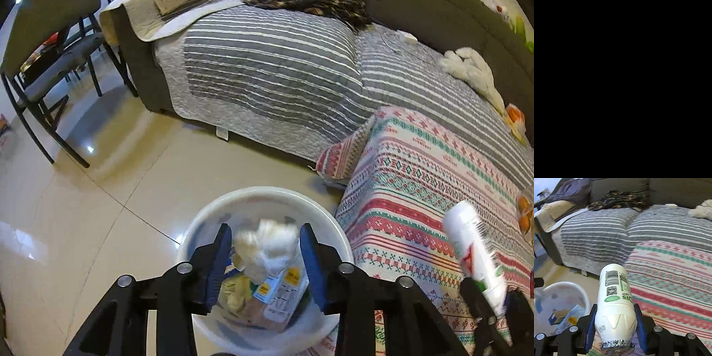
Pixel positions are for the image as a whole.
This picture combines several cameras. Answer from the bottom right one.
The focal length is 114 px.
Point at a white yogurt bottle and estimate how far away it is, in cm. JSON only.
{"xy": [614, 297], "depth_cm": 10.1}
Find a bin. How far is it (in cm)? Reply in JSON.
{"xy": [537, 314], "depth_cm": 26.8}
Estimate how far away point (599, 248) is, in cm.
51.9
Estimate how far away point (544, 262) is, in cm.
108.6
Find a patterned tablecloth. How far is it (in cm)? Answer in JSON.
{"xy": [692, 296], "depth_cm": 20.2}
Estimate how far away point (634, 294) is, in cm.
23.2
